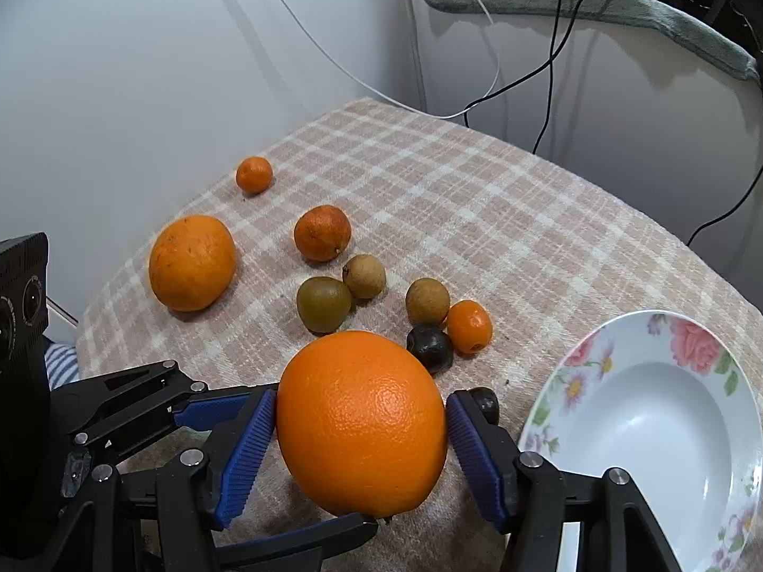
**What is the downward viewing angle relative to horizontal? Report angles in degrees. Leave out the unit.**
53

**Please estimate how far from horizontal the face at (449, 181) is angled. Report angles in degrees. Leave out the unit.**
0

